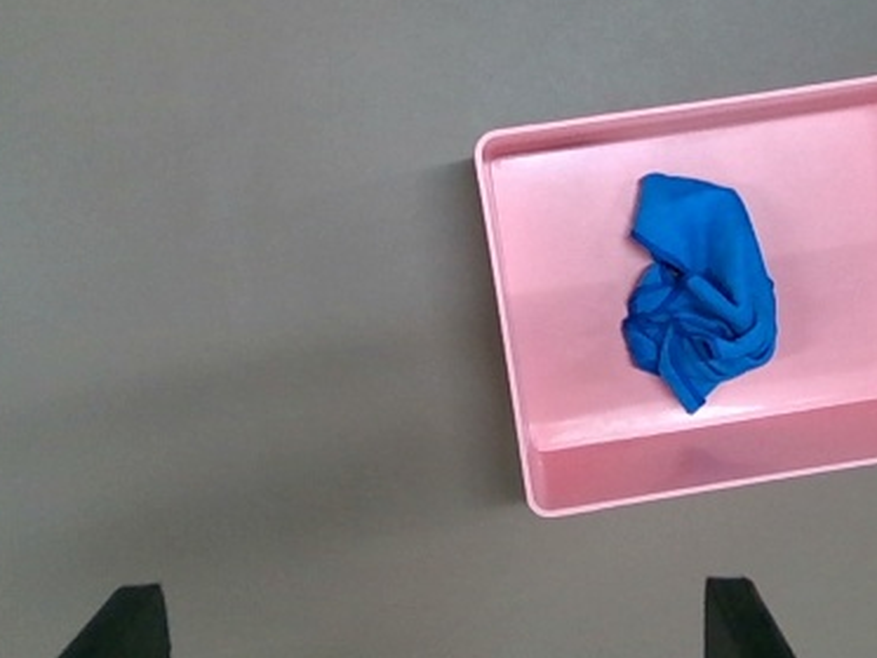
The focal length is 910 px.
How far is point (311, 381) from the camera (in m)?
0.648
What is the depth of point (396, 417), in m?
0.652
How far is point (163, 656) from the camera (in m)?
0.149
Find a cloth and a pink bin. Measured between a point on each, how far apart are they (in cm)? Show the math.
Cloth: pixel (704, 316), depth ≈ 61.1 cm
Pink bin: pixel (871, 179), depth ≈ 64.6 cm
Difference in the image plane ≈ 15.9 cm
Depth difference = 64.6 − 61.1 = 3.5 cm
Straight-line distance = √(difference in the image plane² + depth difference²) = √(15.9² + 3.5²) = 16.3 cm
